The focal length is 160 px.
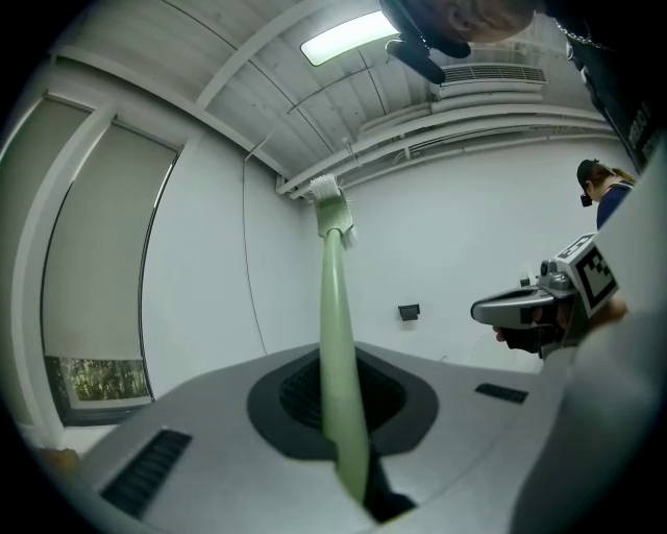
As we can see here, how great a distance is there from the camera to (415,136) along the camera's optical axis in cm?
109.8

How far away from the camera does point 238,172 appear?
120.2 cm

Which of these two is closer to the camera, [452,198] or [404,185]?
[452,198]

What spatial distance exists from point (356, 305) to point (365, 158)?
144.4 cm

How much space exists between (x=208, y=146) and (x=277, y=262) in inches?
48.90

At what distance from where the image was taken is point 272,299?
1.34 m

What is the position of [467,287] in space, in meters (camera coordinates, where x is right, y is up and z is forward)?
(1.110, -0.174, 1.077)

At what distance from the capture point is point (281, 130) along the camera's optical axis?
1.21 metres

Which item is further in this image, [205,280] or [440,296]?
[440,296]

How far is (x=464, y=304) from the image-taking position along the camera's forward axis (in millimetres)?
1070

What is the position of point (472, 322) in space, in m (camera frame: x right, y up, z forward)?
(1.141, -0.465, 1.009)

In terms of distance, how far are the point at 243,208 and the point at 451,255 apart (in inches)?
73.23

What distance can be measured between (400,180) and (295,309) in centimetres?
174.9

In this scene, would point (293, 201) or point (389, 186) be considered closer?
point (389, 186)

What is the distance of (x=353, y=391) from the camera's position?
0.251ft

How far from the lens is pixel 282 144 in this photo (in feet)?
4.48

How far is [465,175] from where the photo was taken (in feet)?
3.82
